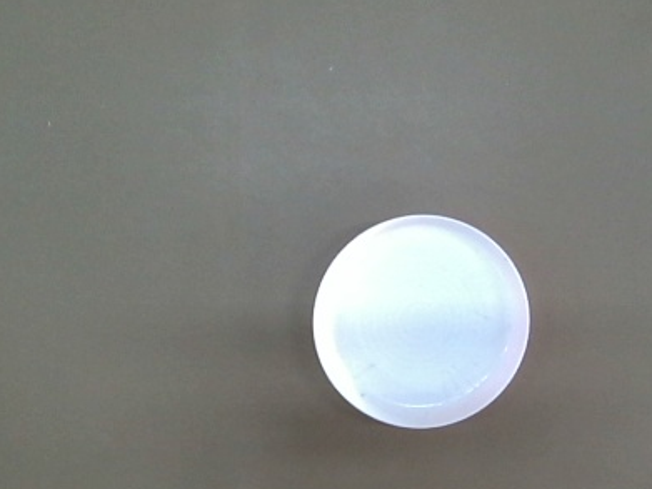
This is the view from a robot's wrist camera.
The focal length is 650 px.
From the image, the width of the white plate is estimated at 186 mm.
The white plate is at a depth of 563 mm.
